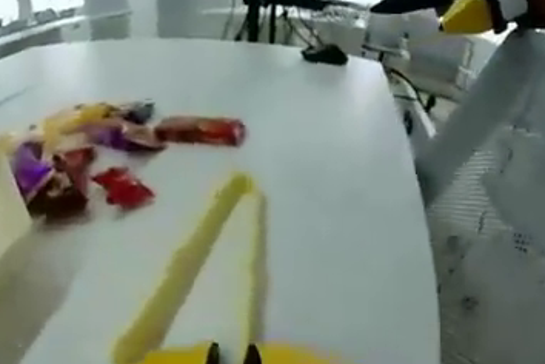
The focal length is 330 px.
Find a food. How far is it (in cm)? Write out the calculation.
Position in the image: (210, 130)
Endpoints: (156, 127), (245, 133)
Size in the image = sqrt((245 - 156)^2 + (133 - 127)^2) = 89 px
Actual size ≈ 7.6 cm
Distance from the camera = focal length * actual size / size in the image = 330 * 7.6 / 89 = 28.2 cm
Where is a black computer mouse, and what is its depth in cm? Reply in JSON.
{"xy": [330, 53], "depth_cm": 56.2}
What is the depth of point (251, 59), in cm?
55.3
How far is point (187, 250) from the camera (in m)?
0.166
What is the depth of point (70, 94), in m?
0.397
